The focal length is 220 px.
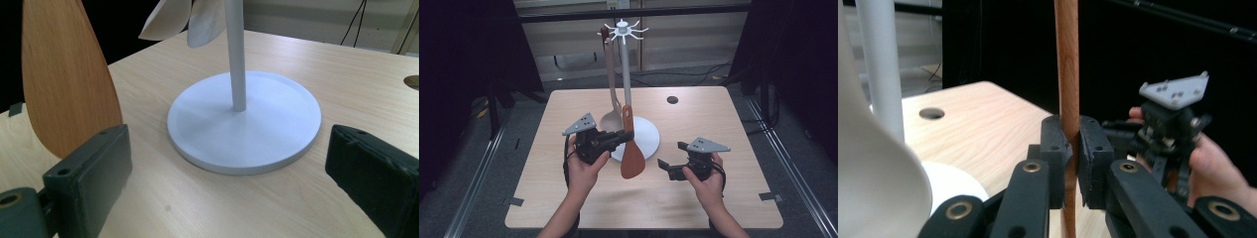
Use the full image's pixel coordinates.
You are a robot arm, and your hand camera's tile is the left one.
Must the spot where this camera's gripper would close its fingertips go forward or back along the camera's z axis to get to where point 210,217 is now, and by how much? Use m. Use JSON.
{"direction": "forward", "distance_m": 0.089}

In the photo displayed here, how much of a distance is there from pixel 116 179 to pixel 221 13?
0.776 ft

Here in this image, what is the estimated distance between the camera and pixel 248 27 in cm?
161.4

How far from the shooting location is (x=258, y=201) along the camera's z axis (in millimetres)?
207

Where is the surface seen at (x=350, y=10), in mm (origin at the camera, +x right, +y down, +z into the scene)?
(766, -587, 1158)

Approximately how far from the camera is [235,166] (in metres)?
0.228

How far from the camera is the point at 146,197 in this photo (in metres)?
0.226

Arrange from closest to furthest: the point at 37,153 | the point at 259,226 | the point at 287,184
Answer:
the point at 259,226 → the point at 287,184 → the point at 37,153

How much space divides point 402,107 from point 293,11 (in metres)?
1.287

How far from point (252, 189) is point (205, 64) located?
0.302 m

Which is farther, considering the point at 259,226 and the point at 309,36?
the point at 309,36

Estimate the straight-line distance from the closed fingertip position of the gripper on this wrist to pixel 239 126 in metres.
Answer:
0.166

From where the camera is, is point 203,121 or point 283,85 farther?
point 283,85

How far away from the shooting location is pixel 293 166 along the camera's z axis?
0.758 feet

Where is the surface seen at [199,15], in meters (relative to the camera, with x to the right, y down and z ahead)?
(-0.011, -0.113, 0.234)

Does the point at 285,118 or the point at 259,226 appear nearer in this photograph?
the point at 259,226

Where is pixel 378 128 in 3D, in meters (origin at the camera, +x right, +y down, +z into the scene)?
(0.203, 0.012, 0.256)

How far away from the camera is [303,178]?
0.721 ft

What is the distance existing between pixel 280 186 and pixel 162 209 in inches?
4.73

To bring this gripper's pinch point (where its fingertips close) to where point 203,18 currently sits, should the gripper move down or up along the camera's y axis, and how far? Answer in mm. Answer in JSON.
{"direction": "up", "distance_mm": 119}

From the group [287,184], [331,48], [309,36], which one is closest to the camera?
[287,184]

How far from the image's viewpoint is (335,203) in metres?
0.195

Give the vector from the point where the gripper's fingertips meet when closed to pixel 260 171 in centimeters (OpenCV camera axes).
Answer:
(4.5, 4.9, 11.5)

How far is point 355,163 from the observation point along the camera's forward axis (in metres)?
0.075

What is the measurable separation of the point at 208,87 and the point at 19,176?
0.286m

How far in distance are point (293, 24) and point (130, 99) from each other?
1350 mm

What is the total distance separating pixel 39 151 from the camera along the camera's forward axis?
30.9 cm
